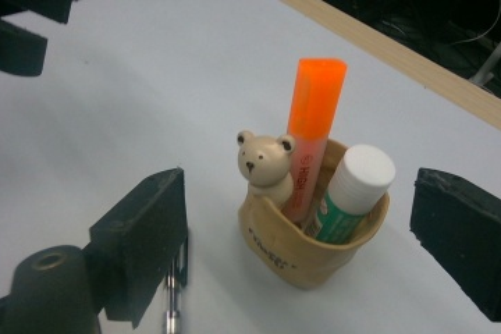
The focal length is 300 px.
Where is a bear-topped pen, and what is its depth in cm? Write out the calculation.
Location: (265, 163)
Edges: (263, 195), (266, 136)
Size in pixels = √((266 − 263)² + (195 − 136)²) = 59 px
True size ≈ 3.1 cm
Distance = focal length × true size / size in pixels = 300 × 3.1 / 59 = 15.8 cm
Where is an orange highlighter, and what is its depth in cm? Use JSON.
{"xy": [313, 132], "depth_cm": 16.2}
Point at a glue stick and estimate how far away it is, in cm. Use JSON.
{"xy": [352, 189], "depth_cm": 14.0}
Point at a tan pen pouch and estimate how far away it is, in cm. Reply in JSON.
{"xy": [311, 247], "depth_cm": 15.1}
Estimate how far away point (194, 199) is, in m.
0.241
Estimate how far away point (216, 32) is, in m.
0.392
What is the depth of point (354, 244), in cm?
14.7
